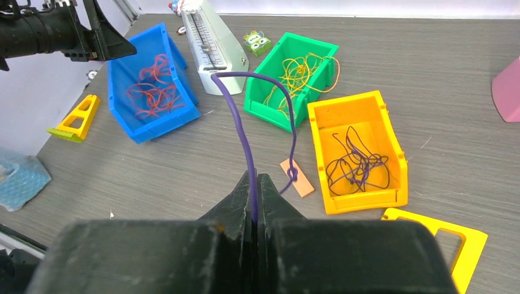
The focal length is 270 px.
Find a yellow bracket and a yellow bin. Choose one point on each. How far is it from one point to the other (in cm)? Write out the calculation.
Yellow bracket: pixel (473, 238), depth ≈ 36.0 cm
Yellow bin: pixel (354, 113), depth ≈ 46.9 cm
Gap in the image plane ≈ 22.5 cm
Depth gap = 46.9 − 36.0 = 10.9 cm
Total distance = √(gap in the image plane² + depth gap²) = √(22.5² + 10.9²) = 25.0 cm
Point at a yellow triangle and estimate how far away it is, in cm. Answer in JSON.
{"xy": [83, 113], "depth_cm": 68.3}
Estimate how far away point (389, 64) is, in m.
0.547
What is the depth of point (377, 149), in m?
0.458
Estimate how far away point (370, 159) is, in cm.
45.2
